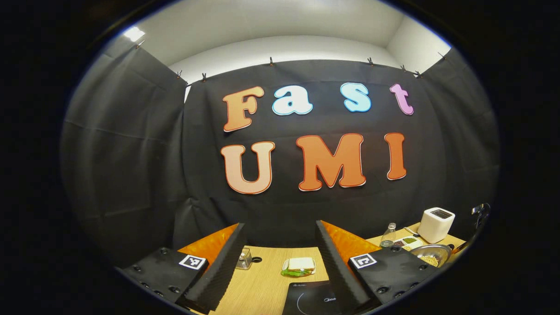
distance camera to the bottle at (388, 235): 35.2 cm
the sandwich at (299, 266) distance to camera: 41.9 cm
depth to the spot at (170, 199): 57.9 cm
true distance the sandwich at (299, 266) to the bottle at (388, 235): 36.1 cm
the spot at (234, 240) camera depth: 10.4 cm
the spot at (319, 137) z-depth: 70.3 cm
